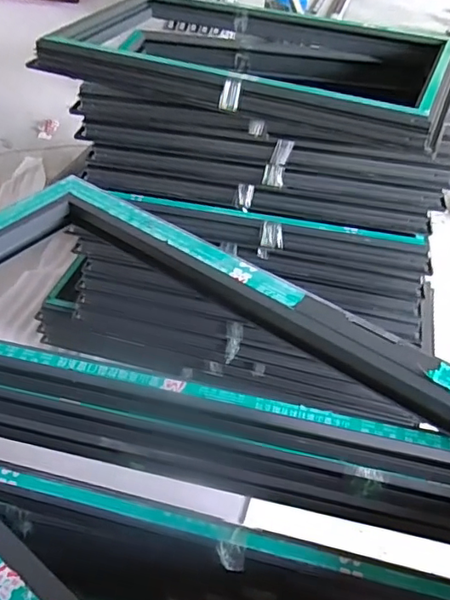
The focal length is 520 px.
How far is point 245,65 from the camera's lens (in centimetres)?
155.4

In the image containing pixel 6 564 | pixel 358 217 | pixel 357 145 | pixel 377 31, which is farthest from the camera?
pixel 377 31

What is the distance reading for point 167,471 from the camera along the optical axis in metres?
0.84

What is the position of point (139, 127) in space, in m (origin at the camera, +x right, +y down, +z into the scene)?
(-0.212, -0.425, 1.287)

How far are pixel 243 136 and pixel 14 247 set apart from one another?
593 millimetres

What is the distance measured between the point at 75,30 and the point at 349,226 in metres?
0.96

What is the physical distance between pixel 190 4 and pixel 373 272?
3.189ft

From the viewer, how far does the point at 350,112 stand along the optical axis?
109.6 centimetres

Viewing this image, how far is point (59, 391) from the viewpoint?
0.78 m

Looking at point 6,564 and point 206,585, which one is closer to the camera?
point 6,564

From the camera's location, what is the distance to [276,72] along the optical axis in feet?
5.10

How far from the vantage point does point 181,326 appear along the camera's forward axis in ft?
5.34

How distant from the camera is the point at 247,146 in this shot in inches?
49.48

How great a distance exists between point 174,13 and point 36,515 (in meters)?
1.44

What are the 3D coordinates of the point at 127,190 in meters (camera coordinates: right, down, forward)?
(-0.266, -0.298, 1.409)

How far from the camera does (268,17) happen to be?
4.950ft

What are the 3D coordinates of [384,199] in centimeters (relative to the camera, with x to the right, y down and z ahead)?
(38.9, -24.4, 128.7)

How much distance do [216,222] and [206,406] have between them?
74.2 centimetres

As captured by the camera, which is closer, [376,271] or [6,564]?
[6,564]

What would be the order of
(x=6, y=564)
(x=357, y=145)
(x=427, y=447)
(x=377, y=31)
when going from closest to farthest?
1. (x=6, y=564)
2. (x=427, y=447)
3. (x=357, y=145)
4. (x=377, y=31)

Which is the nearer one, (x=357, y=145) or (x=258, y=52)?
(x=357, y=145)

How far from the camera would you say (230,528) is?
2.558 ft

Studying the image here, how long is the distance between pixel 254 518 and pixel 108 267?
88.8 centimetres
